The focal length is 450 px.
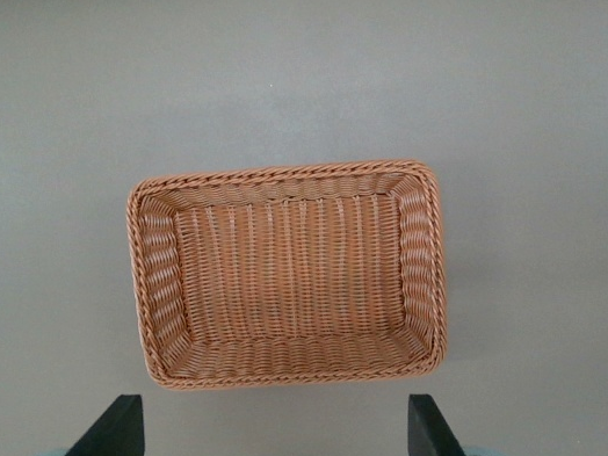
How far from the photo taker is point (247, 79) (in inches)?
21.20

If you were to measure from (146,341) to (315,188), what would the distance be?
25.9 cm

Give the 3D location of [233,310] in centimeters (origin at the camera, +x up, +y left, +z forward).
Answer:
(-10.2, 8.7, 55.8)

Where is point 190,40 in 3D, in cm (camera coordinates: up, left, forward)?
(22.3, 13.4, 53.6)

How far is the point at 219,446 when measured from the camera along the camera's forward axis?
578mm

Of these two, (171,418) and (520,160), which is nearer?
(520,160)

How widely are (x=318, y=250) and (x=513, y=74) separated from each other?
311mm

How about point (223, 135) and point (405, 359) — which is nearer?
point (405, 359)

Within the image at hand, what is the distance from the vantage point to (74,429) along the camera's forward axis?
580 mm

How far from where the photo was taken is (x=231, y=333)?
56.1 cm

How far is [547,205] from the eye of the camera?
54.4 centimetres

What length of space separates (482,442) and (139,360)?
453 mm

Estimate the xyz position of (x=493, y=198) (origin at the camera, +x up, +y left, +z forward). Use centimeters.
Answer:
(3.5, -23.1, 54.5)

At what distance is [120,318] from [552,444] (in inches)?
22.75

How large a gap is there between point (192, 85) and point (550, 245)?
1.567 ft

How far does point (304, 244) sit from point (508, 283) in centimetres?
25.8

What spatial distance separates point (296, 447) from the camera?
1.890 ft

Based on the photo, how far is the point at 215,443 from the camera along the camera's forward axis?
57.8cm

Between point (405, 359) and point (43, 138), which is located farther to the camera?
point (43, 138)

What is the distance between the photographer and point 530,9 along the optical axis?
525 millimetres

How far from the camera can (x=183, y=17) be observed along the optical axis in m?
0.53
